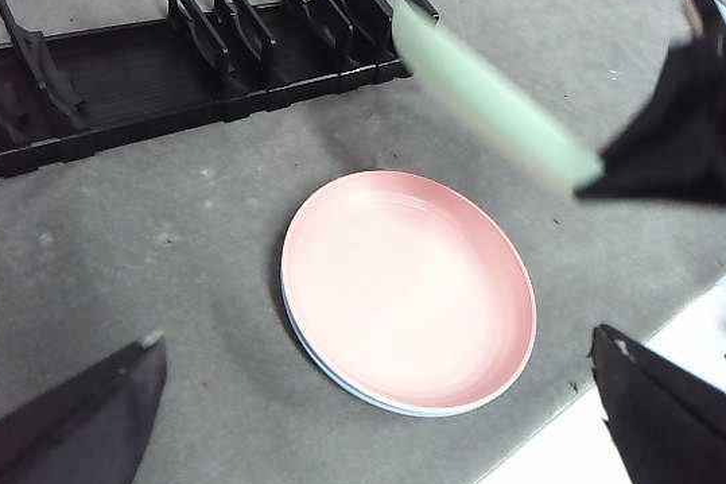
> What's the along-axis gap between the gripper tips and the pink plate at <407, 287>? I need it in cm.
About 32.6 centimeters, forward only.
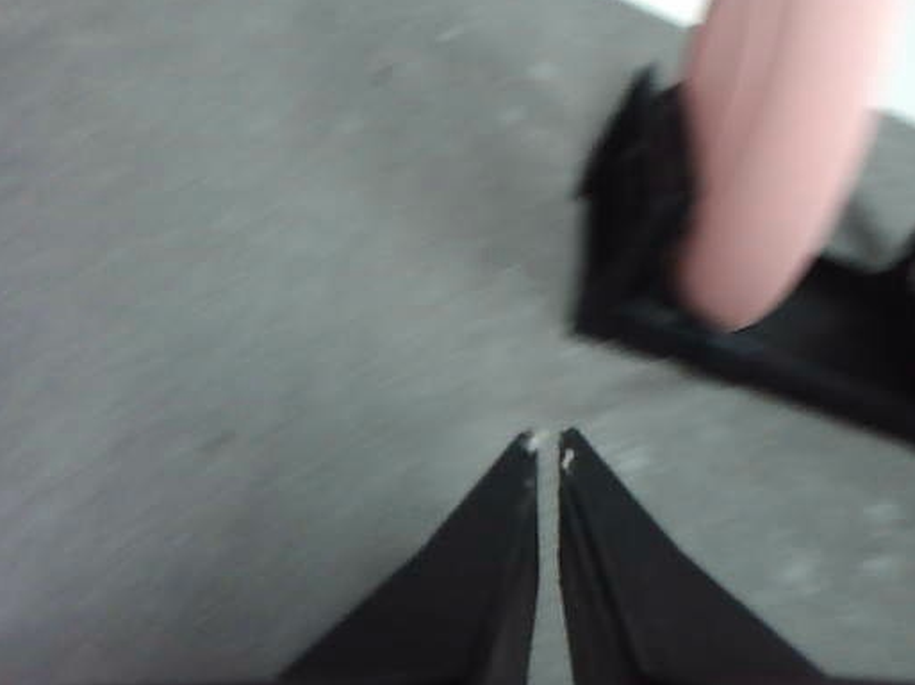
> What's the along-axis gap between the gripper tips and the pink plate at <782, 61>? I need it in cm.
About 16.7 centimeters, forward only.
